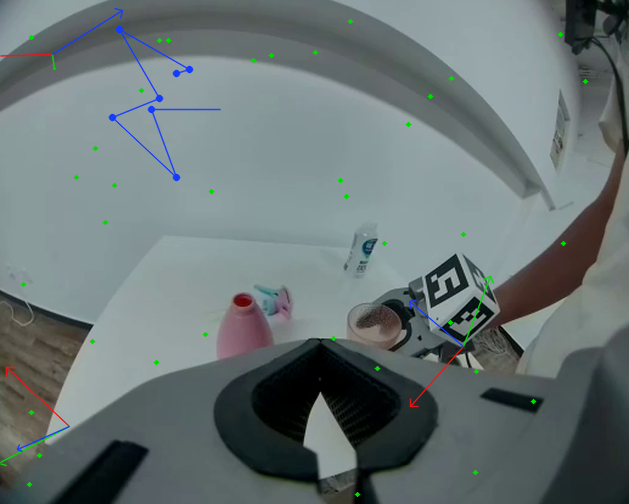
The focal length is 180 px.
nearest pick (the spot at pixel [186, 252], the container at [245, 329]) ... the container at [245, 329]
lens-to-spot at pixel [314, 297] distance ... 17 inches
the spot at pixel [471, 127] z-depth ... 24 inches
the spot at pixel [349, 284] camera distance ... 20 inches
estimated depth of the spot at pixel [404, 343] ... 8 inches
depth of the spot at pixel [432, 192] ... 29 inches
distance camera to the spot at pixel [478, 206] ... 33 inches
